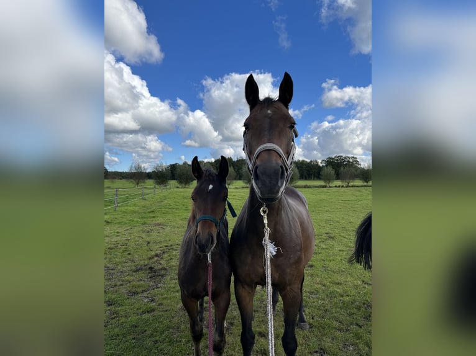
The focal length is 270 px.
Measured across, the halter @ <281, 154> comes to 8.7 inches.
